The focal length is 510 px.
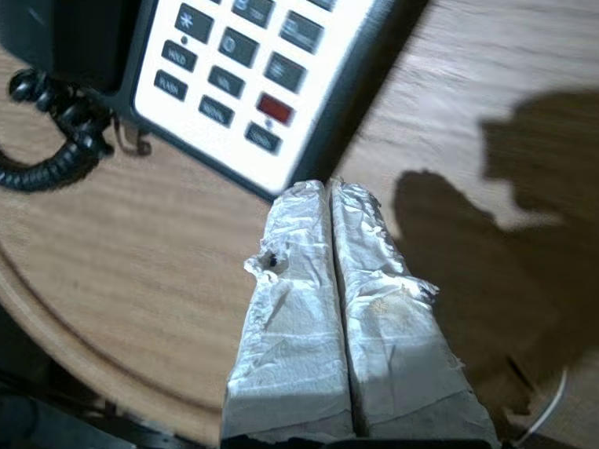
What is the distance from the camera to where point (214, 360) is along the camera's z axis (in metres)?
0.251

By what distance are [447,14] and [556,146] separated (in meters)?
0.062

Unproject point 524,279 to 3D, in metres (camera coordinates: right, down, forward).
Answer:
(0.086, 0.021, 0.198)

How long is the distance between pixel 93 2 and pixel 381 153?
119 mm

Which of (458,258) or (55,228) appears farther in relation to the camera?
(55,228)

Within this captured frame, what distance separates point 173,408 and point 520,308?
17.9 cm

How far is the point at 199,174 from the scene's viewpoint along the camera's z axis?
231 mm

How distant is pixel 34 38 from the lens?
17.1cm

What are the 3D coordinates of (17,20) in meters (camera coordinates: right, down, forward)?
(-0.097, -0.070, 0.169)

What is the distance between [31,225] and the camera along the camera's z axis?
0.270m

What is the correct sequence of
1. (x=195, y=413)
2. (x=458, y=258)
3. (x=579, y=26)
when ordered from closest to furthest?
1. (x=579, y=26)
2. (x=458, y=258)
3. (x=195, y=413)

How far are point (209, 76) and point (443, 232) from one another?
0.354 ft

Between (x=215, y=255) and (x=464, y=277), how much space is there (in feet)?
0.366

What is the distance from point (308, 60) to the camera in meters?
0.163

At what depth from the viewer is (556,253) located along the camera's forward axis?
192 mm

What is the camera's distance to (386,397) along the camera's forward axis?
76mm

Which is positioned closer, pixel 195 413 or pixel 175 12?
pixel 175 12

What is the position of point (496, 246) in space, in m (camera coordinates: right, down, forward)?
(0.076, 0.009, 0.198)

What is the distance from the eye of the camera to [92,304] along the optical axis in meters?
0.271

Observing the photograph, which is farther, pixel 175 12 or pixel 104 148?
pixel 104 148

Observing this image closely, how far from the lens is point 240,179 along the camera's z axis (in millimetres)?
192

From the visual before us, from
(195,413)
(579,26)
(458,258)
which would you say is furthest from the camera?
(195,413)

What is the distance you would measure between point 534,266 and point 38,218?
243 millimetres
